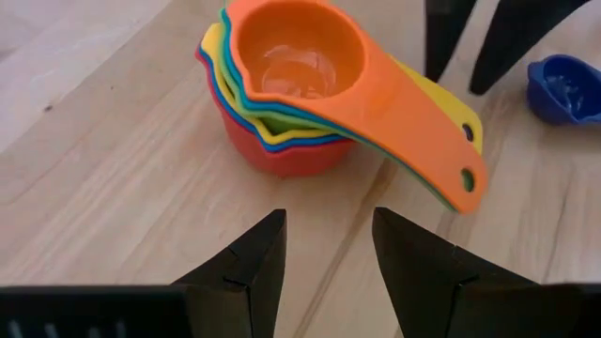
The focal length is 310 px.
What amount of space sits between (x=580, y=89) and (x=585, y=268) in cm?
12.9

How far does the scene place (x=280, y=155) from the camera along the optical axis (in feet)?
0.467

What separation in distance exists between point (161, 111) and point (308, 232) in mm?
116

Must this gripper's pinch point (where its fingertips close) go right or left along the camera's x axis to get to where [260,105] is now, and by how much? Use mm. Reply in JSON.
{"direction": "left", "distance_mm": 27}

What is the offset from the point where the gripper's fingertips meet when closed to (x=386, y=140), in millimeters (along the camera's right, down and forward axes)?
(23, -31, 10)

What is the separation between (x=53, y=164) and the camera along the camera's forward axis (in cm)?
16.7

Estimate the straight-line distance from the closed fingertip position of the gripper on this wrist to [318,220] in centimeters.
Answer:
6.6

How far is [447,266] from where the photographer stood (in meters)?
0.064

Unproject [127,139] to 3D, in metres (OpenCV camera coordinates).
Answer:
(-0.103, -0.019, 0.177)

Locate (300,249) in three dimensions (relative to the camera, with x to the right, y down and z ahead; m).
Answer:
(-0.001, 0.043, 0.168)

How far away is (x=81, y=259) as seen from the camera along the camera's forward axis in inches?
6.00

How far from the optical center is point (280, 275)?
91 mm

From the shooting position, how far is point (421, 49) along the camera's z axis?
232 mm

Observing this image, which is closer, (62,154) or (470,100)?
(62,154)

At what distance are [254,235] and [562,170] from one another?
0.234 meters

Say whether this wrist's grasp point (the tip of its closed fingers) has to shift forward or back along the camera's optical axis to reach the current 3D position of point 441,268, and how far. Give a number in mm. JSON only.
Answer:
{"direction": "back", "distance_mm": 46}

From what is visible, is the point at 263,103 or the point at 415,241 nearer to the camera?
the point at 415,241

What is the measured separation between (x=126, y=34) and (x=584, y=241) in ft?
1.080

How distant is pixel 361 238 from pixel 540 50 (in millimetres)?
227

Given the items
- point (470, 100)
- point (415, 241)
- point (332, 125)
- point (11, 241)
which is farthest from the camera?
point (470, 100)

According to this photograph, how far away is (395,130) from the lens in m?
0.122

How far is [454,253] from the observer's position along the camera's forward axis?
0.070 meters

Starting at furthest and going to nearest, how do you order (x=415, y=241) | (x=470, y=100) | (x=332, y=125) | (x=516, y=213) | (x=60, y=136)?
(x=470, y=100) > (x=516, y=213) > (x=60, y=136) > (x=332, y=125) > (x=415, y=241)

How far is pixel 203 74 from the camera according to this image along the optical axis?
199 millimetres

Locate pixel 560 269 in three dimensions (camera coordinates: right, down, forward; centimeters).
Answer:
(15.7, 6.0, 18.4)

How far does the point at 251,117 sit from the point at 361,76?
0.161 ft

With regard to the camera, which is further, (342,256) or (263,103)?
(342,256)
